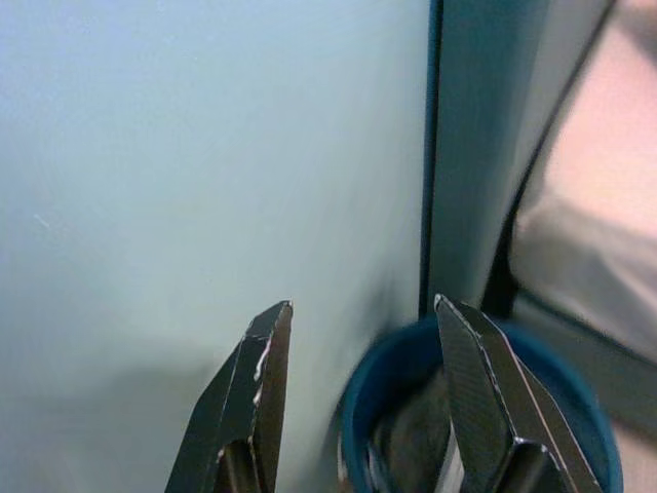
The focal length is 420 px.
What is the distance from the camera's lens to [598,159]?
1.509 feet

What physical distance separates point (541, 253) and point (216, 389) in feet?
1.582

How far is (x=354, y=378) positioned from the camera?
49.0cm

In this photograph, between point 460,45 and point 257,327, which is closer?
point 257,327

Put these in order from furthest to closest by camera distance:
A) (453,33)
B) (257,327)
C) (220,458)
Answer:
(453,33) → (257,327) → (220,458)

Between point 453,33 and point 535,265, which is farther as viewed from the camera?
point 535,265

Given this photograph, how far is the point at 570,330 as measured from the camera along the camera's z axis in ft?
1.742

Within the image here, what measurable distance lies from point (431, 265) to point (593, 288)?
18.3 centimetres

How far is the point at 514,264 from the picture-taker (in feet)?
1.710

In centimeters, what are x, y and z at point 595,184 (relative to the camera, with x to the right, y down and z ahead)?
(27.7, -6.4, 43.9)

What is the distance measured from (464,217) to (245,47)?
33.1 centimetres

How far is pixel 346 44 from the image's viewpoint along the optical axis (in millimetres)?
253

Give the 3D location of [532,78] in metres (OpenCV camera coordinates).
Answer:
(0.157, -0.131, 0.329)

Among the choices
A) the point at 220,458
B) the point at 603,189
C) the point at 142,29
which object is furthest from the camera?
the point at 603,189

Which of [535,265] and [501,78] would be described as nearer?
[501,78]

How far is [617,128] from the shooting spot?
48.6cm

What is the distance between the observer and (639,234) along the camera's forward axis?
41.0 cm

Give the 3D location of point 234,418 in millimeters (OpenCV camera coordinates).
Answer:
(-17, 30, 72)

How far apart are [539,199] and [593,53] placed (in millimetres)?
294

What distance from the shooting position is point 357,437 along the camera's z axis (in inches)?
19.08

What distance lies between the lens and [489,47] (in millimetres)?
313

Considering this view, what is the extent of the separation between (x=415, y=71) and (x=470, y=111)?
6.0 centimetres

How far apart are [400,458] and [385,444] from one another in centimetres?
2.5
